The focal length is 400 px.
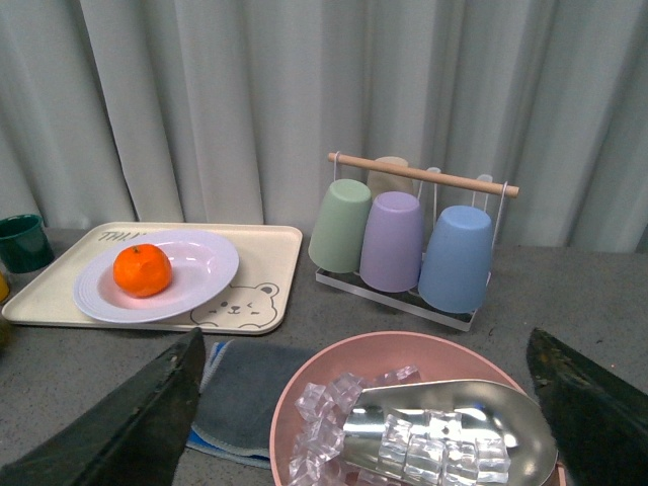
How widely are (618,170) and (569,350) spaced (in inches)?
27.91

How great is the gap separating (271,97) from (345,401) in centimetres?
46.4

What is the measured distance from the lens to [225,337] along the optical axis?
1.687ft

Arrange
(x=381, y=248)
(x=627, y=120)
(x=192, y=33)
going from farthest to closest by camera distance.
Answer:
1. (x=627, y=120)
2. (x=192, y=33)
3. (x=381, y=248)

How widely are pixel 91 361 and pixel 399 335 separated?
366 millimetres

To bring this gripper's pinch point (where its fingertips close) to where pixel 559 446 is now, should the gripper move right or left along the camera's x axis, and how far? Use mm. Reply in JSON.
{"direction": "right", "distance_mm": 44}

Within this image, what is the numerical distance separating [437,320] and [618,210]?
402 millimetres

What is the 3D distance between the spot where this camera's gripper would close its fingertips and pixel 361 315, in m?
0.453

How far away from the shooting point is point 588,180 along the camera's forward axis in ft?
2.114

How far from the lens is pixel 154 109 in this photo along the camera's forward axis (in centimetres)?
62.4

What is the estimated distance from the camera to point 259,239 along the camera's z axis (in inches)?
27.87

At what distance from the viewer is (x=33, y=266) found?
647mm

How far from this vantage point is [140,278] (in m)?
0.545

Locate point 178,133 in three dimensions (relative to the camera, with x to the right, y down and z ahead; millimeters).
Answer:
(-238, -188, 657)

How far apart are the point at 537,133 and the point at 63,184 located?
2.655ft

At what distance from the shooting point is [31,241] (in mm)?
631

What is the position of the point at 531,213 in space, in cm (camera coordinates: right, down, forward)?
(35.4, -6.0, 68.7)

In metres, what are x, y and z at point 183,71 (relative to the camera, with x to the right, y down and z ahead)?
(-0.209, -0.263, 0.597)

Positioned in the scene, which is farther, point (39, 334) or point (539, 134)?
point (539, 134)

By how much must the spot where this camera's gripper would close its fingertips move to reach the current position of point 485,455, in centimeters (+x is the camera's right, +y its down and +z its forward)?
(10.6, 12.5, 18.3)

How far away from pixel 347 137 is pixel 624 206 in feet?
1.536

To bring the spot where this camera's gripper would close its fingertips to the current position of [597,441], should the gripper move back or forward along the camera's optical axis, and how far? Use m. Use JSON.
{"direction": "back", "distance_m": 0.023}

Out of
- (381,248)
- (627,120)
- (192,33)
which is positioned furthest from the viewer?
(627,120)

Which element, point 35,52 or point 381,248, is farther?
point 35,52

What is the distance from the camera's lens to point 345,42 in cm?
55.4

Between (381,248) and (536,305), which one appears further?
(536,305)

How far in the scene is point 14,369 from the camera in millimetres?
469
